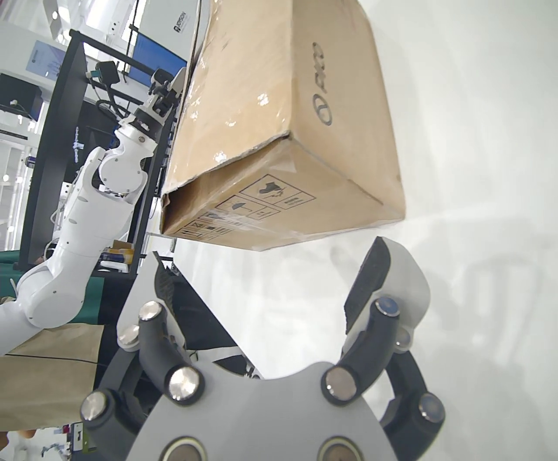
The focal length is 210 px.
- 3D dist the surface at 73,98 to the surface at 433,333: 1.161 metres
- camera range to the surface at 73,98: 0.693 metres
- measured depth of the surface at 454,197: 0.181 metres
